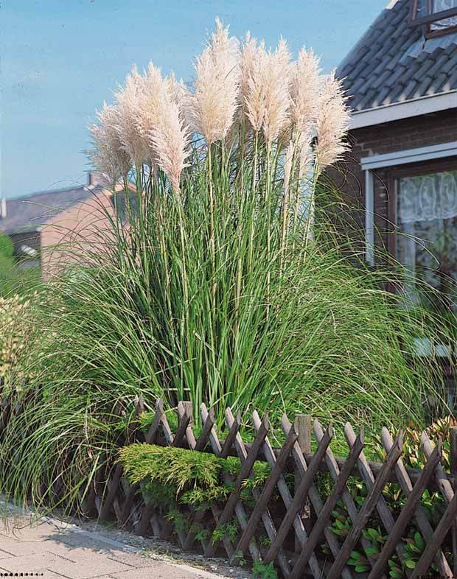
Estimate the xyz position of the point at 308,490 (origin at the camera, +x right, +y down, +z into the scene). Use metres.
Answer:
(0.39, 0.99, 3.82)

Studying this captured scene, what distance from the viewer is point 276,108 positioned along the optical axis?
5156mm

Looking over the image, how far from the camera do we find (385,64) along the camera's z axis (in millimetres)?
9875

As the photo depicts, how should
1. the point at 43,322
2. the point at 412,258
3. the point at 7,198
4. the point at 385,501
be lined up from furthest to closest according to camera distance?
the point at 7,198 > the point at 412,258 > the point at 43,322 > the point at 385,501

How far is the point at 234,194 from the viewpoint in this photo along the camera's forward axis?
205 inches

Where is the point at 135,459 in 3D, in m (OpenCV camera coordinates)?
(-0.53, 0.97, 4.42)

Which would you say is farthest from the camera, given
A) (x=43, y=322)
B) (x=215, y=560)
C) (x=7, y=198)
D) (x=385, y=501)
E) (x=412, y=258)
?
(x=7, y=198)

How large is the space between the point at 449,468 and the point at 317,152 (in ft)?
9.32

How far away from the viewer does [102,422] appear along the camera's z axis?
15.6ft

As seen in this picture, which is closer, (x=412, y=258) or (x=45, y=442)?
(x=45, y=442)

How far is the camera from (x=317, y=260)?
5.10 m

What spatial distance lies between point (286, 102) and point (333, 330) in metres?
1.62

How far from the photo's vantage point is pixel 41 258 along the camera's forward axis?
5773 mm

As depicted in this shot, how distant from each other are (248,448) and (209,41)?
9.12 feet

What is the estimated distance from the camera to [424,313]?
204 inches

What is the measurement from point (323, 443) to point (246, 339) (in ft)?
3.70

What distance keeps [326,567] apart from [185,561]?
2.72 feet

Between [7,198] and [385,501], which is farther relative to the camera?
[7,198]

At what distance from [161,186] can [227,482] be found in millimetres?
2164

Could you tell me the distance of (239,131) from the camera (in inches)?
218

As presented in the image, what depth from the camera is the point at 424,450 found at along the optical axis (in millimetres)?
3406

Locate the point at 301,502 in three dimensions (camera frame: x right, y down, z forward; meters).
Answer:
(0.36, 1.05, 3.83)

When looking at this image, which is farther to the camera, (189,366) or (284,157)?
(284,157)
